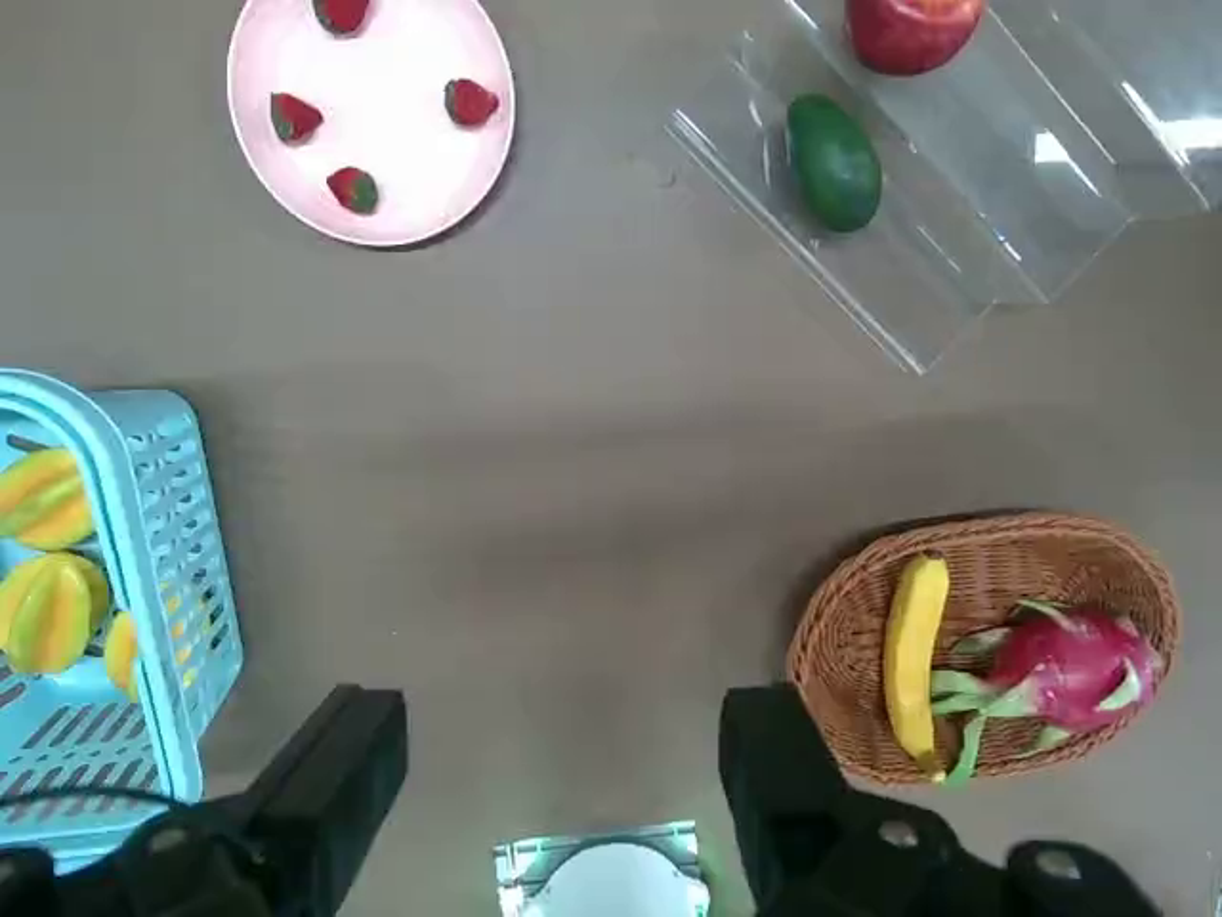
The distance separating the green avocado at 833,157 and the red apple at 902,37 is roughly 9 cm.
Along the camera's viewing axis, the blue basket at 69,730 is 58 cm out.
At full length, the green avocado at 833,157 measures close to 10 cm.
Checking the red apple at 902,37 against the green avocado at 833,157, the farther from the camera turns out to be the green avocado.
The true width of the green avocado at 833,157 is 5 cm.
